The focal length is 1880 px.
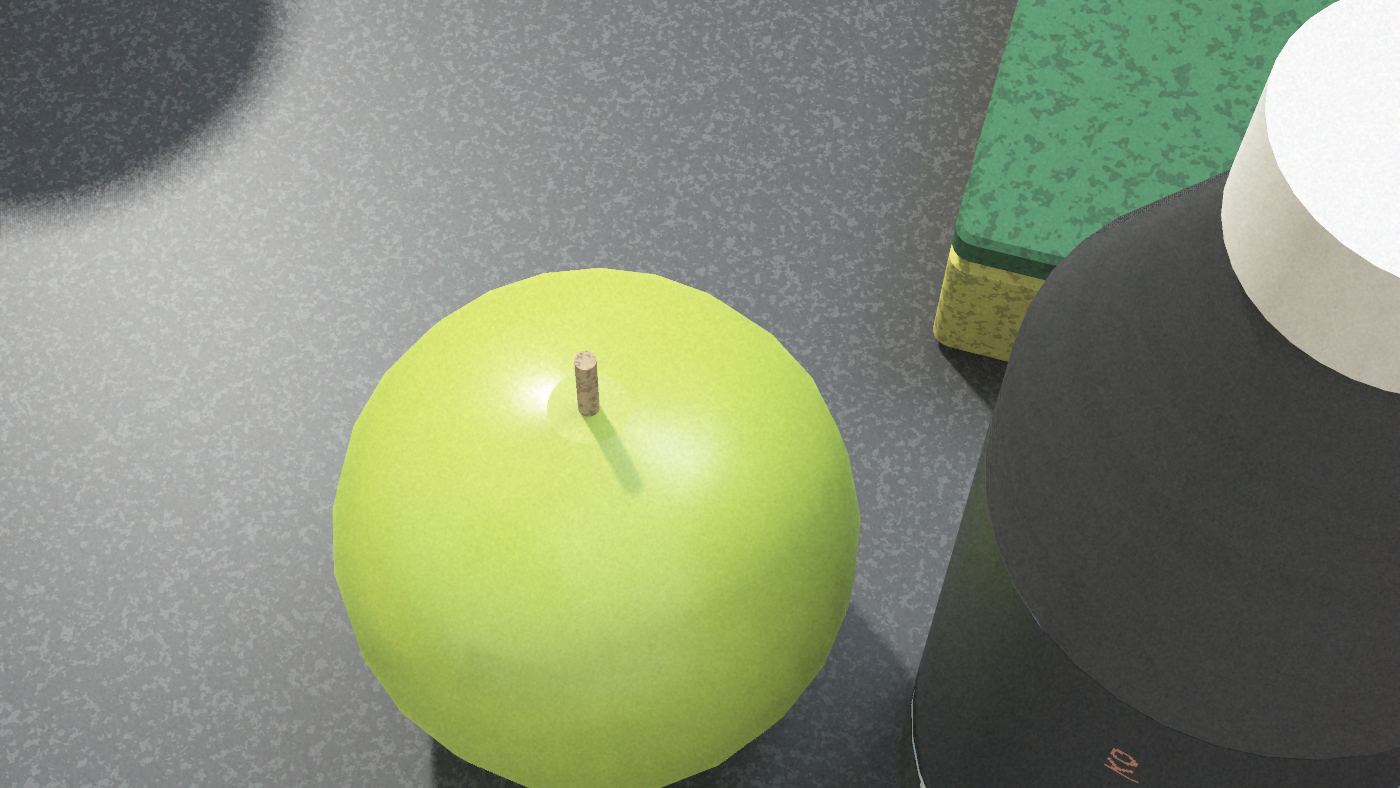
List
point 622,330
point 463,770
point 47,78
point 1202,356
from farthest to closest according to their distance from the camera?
point 47,78 → point 463,770 → point 622,330 → point 1202,356

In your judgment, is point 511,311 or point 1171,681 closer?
point 1171,681

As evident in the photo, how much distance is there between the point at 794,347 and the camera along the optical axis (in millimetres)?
293

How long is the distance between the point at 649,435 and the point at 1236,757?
7.4 centimetres

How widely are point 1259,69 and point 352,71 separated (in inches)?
5.84

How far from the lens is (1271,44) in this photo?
28.7 centimetres

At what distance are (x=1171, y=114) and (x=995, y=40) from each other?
0.054 metres

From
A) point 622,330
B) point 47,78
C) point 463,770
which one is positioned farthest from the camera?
point 47,78

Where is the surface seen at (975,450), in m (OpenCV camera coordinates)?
(0.042, 0.009, 0.284)

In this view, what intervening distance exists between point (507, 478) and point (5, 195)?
13.7 centimetres

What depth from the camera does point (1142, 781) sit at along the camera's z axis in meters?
0.186

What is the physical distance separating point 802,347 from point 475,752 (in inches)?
3.70

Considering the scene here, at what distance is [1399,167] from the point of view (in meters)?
0.137

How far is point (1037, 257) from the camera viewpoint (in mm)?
267

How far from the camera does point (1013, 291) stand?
0.901 ft

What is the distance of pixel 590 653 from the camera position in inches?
8.32

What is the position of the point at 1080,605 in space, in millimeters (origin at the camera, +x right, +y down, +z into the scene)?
(34, 19, 170)

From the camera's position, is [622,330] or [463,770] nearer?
[622,330]

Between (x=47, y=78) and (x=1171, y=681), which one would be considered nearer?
(x=1171, y=681)

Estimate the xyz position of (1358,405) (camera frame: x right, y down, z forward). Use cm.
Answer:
(5.1, 0.1, 14.7)

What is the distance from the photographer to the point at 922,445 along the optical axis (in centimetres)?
28.5

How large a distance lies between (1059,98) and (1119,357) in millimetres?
127

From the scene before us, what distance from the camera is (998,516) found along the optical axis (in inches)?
7.16
